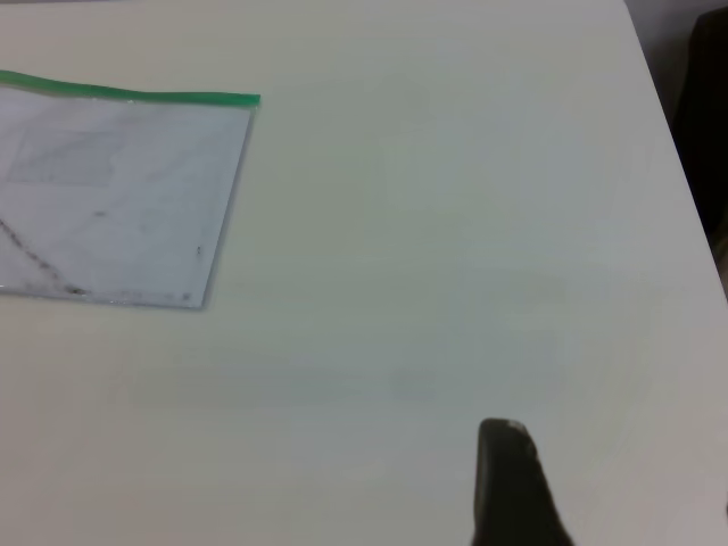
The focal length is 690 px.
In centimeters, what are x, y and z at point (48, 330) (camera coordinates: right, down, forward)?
(-23.6, 3.9, 53.3)

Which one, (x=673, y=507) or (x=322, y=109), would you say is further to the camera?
(x=322, y=109)

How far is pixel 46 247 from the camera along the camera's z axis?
0.57 meters

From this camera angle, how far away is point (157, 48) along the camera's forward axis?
70.0cm

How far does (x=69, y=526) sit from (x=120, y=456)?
0.170ft

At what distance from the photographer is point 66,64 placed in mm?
690

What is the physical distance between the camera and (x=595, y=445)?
0.48m

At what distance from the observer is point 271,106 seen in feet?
2.15

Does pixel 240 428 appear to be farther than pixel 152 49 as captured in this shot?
No

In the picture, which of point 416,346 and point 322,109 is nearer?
point 416,346

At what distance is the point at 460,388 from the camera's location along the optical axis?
502 mm

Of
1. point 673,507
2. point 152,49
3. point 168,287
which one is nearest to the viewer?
point 673,507

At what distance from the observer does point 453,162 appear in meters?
0.61

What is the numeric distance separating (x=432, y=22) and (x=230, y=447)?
0.47 meters

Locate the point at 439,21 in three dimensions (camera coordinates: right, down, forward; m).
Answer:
(0.084, -0.265, 0.714)

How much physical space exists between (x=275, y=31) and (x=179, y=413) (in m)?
0.41

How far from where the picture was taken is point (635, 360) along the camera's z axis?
51.1cm

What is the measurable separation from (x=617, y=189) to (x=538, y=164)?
6.9 cm

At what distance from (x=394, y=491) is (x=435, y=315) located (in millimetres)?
138

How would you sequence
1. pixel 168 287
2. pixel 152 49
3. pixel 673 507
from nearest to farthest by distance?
pixel 673 507 → pixel 168 287 → pixel 152 49

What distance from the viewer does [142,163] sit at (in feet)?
2.04

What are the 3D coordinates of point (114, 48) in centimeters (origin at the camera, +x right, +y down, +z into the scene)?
(-24.5, -23.2, 70.2)

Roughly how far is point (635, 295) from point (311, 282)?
25.3 centimetres
